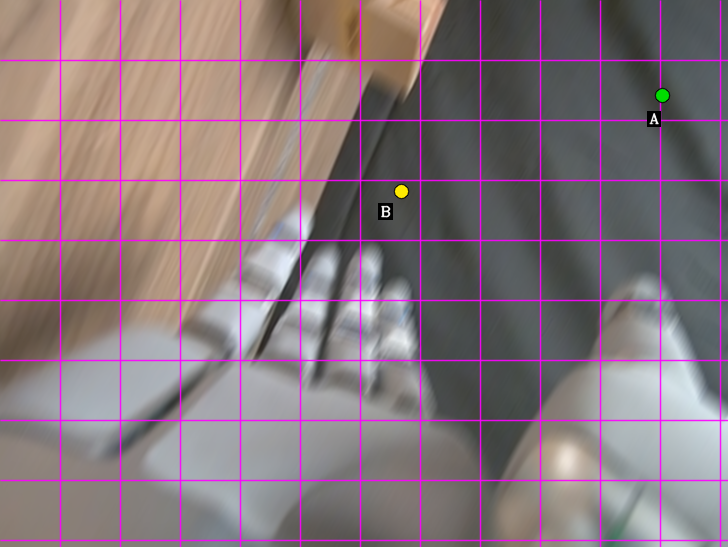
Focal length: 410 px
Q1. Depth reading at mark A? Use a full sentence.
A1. Mark A sits 676 millimetres from the camera.

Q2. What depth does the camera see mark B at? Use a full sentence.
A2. The distance between the lens and mark B is 666 millimetres.

